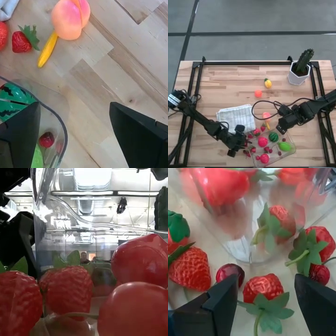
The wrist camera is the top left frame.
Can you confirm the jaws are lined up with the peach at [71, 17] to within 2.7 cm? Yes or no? No
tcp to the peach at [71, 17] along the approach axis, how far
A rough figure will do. 4 in
